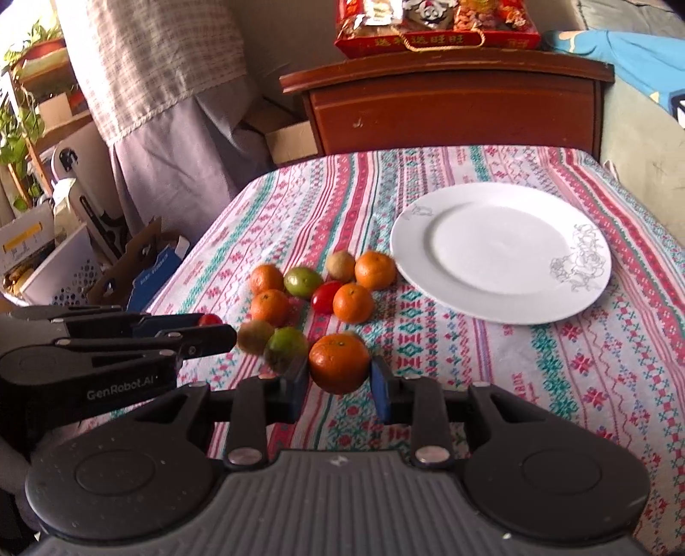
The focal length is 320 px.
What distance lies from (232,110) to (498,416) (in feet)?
2.167

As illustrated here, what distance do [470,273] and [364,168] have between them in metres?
0.262

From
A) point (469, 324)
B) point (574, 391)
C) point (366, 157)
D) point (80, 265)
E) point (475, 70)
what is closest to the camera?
point (574, 391)

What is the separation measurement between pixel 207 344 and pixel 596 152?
56.7 centimetres

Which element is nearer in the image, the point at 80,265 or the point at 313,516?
the point at 313,516

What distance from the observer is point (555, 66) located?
270 millimetres

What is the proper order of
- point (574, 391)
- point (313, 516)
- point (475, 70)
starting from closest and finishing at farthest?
point (313, 516) → point (574, 391) → point (475, 70)

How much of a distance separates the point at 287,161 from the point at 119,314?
531 millimetres

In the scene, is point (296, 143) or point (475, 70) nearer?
point (475, 70)

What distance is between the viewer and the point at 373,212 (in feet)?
1.156

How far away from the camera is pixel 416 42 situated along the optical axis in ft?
1.523

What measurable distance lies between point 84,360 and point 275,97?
0.898m

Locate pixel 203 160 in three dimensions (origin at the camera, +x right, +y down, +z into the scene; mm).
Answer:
(-263, -251, 550)

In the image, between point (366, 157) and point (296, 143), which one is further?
point (296, 143)

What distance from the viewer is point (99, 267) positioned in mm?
613

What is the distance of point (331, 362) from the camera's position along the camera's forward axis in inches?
5.33

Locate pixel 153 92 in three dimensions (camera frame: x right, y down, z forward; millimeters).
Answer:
(-352, -373, 447)

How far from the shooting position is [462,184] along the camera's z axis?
32.6 centimetres

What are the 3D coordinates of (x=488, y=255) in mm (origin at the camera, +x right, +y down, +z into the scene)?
(129, -27, 250)

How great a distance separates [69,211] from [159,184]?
21.9 centimetres

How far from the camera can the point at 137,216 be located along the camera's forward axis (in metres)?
0.616

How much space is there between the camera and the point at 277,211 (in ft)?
1.363

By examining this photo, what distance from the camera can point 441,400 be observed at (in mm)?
80
